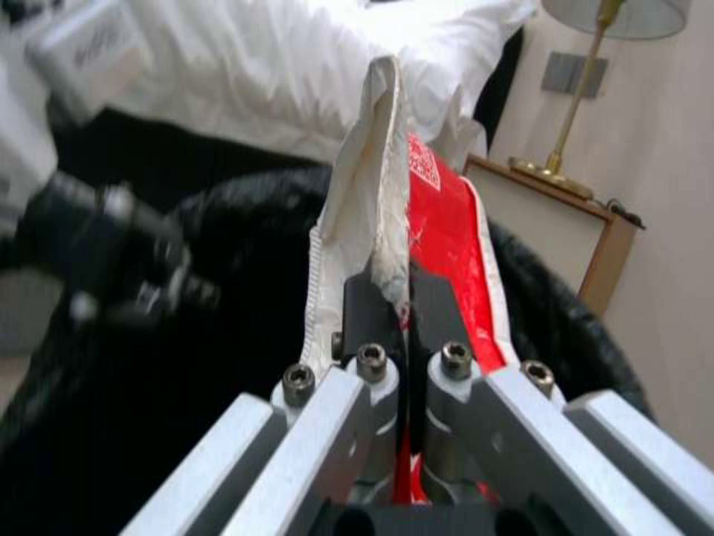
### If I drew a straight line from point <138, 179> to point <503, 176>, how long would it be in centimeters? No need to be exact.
84cm

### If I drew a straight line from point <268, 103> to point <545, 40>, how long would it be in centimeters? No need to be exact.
106cm

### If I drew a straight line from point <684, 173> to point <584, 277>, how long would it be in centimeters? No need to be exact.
44cm

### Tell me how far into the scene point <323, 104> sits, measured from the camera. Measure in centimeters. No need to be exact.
71cm

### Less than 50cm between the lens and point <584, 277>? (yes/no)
No

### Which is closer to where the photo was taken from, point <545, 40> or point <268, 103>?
Point <268, 103>

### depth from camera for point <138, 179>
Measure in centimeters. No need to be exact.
58cm

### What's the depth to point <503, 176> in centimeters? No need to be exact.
96cm

